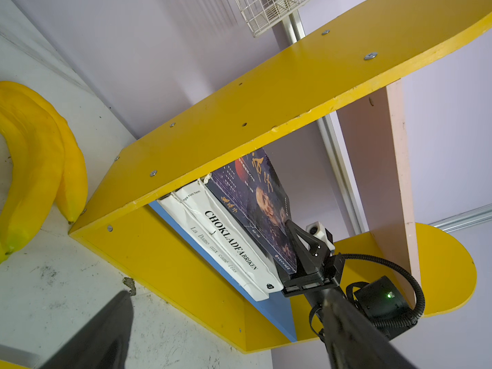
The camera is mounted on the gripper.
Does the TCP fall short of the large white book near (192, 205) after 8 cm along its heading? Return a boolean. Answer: true
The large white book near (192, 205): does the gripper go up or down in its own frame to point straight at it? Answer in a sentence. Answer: The gripper should go down.
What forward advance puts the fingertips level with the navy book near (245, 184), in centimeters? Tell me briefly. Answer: 21.7 cm in the pointing direction.
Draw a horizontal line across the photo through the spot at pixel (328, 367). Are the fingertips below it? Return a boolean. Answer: False.
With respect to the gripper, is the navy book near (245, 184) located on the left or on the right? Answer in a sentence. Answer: It's right for the navy book near (245, 184).
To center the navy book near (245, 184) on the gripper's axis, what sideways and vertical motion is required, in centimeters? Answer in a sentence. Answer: It's 1.9 cm right and 6.9 cm down in the gripper's frame.
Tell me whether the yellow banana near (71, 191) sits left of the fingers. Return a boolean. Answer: true
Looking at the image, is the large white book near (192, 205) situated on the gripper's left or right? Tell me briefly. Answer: Left!
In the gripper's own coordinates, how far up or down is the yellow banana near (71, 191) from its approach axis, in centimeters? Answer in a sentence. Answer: The gripper should go 5.7 cm down.
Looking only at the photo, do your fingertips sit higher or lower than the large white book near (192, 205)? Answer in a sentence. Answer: The fingertips are lower in the photo.
